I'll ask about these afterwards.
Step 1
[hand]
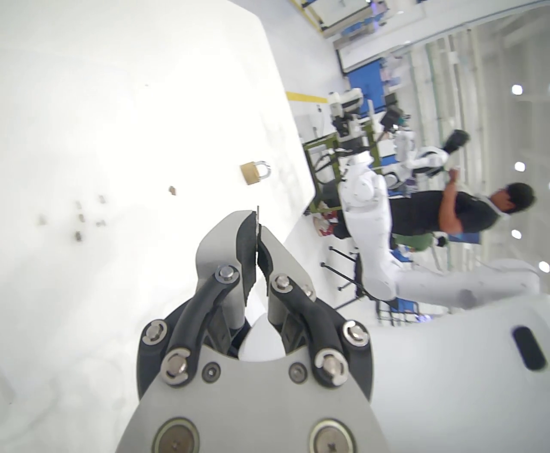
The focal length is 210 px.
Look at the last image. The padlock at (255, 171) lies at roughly 42 centimetres from the camera.
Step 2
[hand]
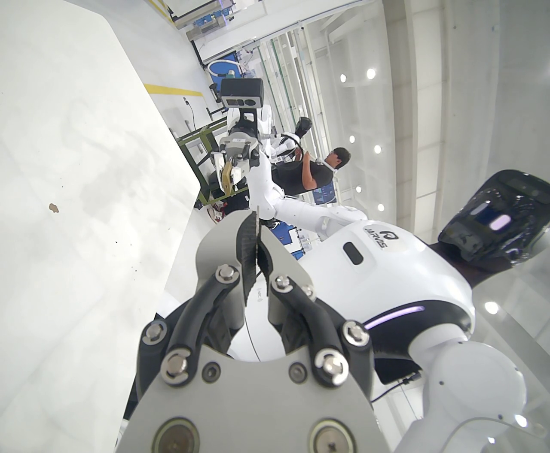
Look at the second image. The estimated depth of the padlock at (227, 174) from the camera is 33 centimetres.
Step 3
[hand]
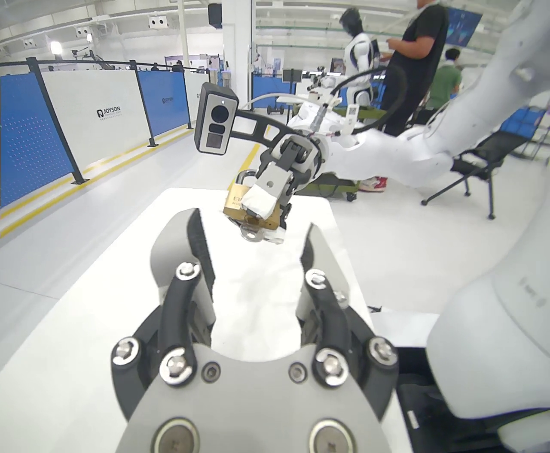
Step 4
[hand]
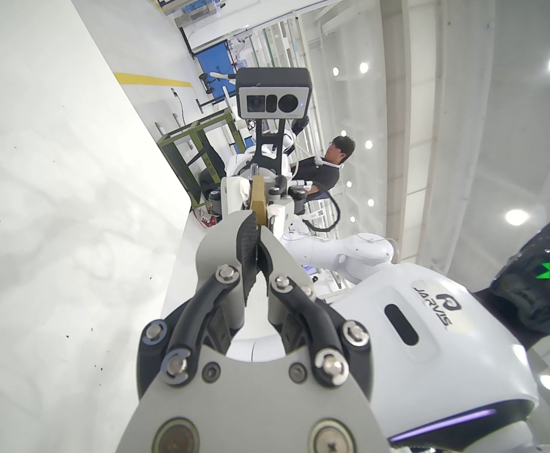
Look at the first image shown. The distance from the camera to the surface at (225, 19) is 44 centimetres.
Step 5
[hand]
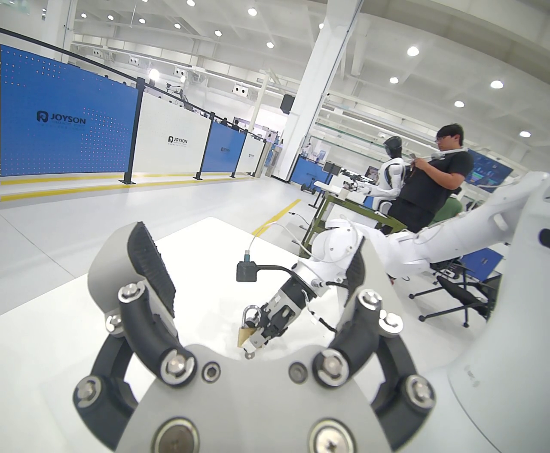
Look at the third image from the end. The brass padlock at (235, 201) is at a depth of 16 centimetres.
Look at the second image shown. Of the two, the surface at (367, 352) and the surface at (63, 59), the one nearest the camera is the surface at (367, 352).
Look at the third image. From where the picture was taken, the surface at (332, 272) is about 9 centimetres away.
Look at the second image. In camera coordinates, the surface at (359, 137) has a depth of 501 centimetres.
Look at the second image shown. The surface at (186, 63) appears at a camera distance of 387 centimetres.
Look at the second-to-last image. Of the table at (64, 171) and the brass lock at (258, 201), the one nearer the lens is the brass lock.
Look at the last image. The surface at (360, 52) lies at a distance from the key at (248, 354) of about 582 centimetres.
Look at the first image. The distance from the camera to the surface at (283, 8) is 254 centimetres.
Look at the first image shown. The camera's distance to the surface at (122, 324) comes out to 22 centimetres.
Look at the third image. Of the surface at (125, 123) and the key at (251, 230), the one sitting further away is the surface at (125, 123).
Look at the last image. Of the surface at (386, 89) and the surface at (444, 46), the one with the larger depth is the surface at (386, 89).
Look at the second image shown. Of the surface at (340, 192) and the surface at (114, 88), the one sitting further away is the surface at (340, 192).
